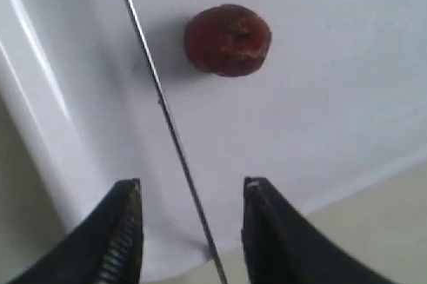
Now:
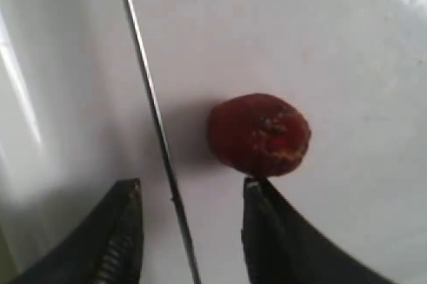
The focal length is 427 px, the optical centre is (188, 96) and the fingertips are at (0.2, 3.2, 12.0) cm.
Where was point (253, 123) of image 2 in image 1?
[220, 29]
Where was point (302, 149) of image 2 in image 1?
[263, 48]
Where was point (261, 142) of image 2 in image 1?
[227, 43]
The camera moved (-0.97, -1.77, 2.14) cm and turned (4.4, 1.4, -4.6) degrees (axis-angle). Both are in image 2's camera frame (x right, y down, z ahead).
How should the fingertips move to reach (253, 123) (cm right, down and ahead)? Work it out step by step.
Same point in image 1: (220, 29)
Lens distortion: small
Corrected for the turn = (220, 29) rotated by (-4.4, -1.4, 4.6) degrees = (213, 65)
Disparity in y = 65 - 123 = -58 px
Pixels from centre = 65 - 96 = -31 px
Depth = (focal length × move down - pixels from centre × move ahead) / disparity = (427 × (-1.77) - (-31) × 2.14) / (-58) = (-755.79 - (-66.34)) / (-58) = -689.45 / (-58) = 11.9 cm
Right of the camera = (x - centre x) × depth / focal length = (253 - 188) × 11.9 / 427 = 1.8 cm
Down from the camera = (y - centre y) × depth / focal length = (123 - 96) × 11.9 / 427 = 0.8 cm
Offset = (right, down, depth) - fingertips = (1.8, 0.8, 11.9) - (0.2, 3.2, 12.0) = (1.6, -2.4, -0.1) cm
Between the fingers? no
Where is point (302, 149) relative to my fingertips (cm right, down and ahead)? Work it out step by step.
Same point in image 1: (263, 48)
Lens distortion: small
Corrected for the turn = (263, 48) rotated by (-4.4, -1.4, 4.6) degrees = (254, 87)
Disparity in y = 87 - 149 = -62 px
Pixels from centre = 87 - 96 = -9 px
Depth = (focal length × move down - pixels from centre × move ahead) / disparity = (427 × (-1.77) - (-9) × 2.14) / (-62) = (-755.79 - (-19.26)) / (-62) = -736.53 / (-62) = 11.9 cm
Right of the camera = (x - centre x) × depth / focal length = (302 - 188) × 11.9 / 427 = 3.2 cm
Down from the camera = (y - centre y) × depth / focal length = (149 - 96) × 11.9 / 427 = 1.5 cm
Offset = (right, down, depth) - fingertips = (3.2, 1.5, 11.9) - (0.2, 3.2, 12.0) = (3.0, -1.7, -0.1) cm
Between the fingers? maybe
